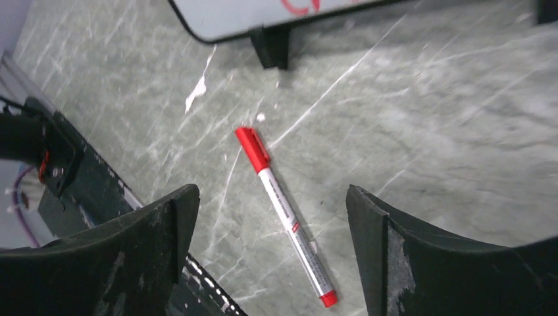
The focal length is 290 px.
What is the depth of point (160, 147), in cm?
28.7
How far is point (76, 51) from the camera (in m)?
0.408
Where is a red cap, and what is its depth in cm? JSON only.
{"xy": [247, 134], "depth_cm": 22.1}
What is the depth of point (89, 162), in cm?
34.8
